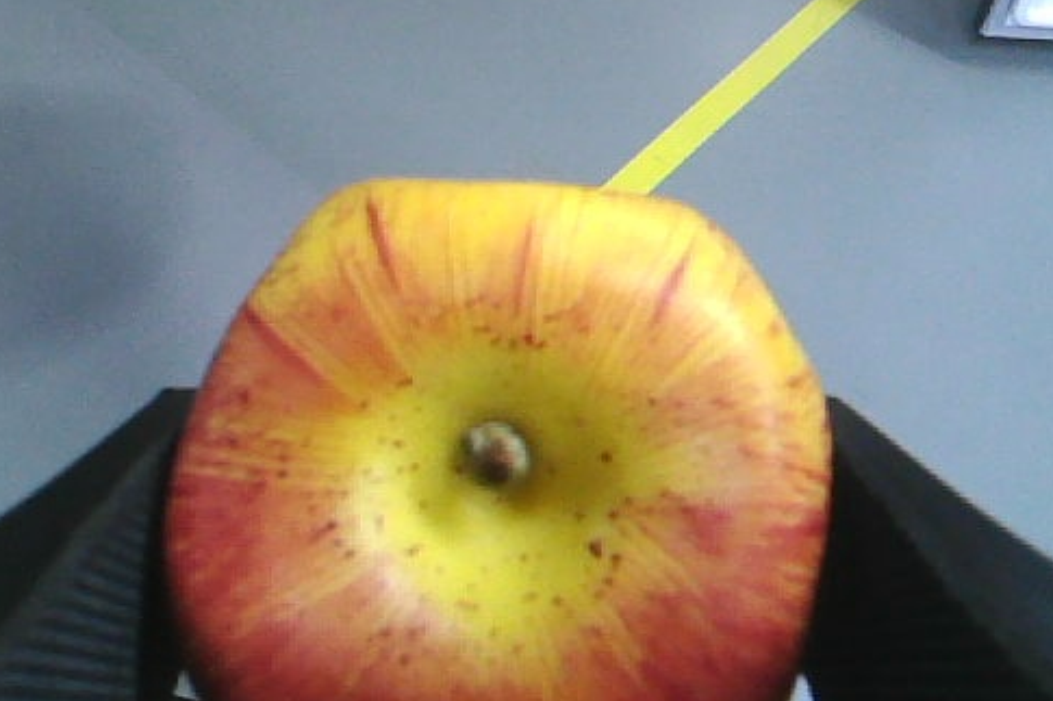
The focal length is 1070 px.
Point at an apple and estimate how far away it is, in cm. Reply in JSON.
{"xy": [496, 502], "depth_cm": 10.2}
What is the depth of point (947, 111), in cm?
152.3
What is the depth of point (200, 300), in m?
1.374
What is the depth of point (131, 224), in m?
1.455
